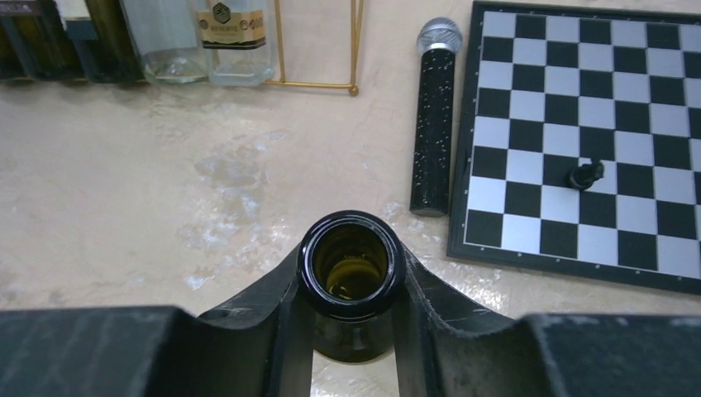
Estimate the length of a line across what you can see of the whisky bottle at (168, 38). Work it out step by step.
True size ≈ 6.9 cm
Edge pixels: (135, 47), (194, 32)
Apparent size = √((194 - 135)² + (47 - 32)²) = 61 px
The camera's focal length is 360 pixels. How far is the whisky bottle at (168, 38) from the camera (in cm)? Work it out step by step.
Distance = focal length · true size / apparent size = 360 · 6.9 / 61 = 40.7 cm
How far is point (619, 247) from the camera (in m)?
0.34
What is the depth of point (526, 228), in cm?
35.2
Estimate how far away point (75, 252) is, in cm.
41.2
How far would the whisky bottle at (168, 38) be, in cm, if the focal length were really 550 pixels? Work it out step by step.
Distance = focal length · true size / apparent size = 550 · 6.9 / 61 = 62.2 cm
